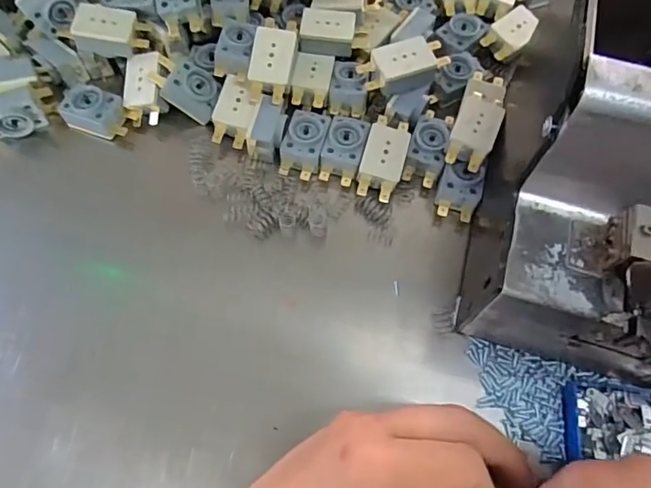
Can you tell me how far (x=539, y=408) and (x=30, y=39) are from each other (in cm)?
40.9

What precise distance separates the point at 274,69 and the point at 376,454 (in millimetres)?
244

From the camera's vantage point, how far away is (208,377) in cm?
39.9

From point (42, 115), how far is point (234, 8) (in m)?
0.153

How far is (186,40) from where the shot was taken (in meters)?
0.352

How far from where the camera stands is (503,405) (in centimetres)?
27.5

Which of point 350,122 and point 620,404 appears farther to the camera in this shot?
point 350,122

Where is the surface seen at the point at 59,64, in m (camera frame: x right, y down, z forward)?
(-0.188, -0.127, 0.350)

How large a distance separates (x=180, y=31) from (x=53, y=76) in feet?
0.321

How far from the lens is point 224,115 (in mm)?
334

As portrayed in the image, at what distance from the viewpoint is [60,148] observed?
14.11 inches

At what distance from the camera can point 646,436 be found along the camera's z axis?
26.5 cm

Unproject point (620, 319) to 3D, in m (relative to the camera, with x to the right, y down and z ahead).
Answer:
(0.130, 0.033, 0.218)

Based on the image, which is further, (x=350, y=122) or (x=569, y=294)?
(x=350, y=122)

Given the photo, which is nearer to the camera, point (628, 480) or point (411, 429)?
point (628, 480)

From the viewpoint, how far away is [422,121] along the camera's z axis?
33.7 cm

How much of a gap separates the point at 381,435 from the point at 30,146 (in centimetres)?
31.4

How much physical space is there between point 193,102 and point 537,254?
0.789 ft

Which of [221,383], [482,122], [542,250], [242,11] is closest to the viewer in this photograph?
[542,250]

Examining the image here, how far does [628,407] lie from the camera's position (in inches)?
10.67

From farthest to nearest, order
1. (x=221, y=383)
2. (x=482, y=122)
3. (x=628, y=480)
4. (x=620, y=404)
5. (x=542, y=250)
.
(x=221, y=383) > (x=482, y=122) > (x=620, y=404) > (x=542, y=250) > (x=628, y=480)

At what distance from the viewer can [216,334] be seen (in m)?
0.402

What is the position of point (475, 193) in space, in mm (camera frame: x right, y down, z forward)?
(95, -32, 314)
